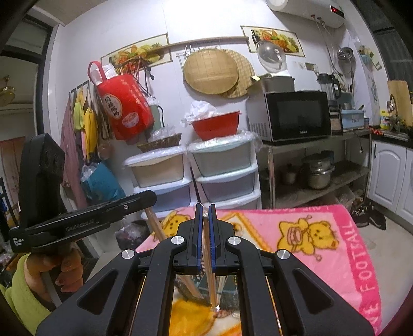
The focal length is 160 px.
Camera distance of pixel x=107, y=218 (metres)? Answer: 0.108 metres.
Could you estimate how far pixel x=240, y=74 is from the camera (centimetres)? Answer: 96.7 centimetres.
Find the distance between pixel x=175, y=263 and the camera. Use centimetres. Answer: 6.7 centimetres.
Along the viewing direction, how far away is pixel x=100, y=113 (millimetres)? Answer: 960 millimetres.
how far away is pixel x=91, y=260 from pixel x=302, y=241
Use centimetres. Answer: 178.6 centimetres.
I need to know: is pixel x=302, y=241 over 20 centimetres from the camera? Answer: Yes.
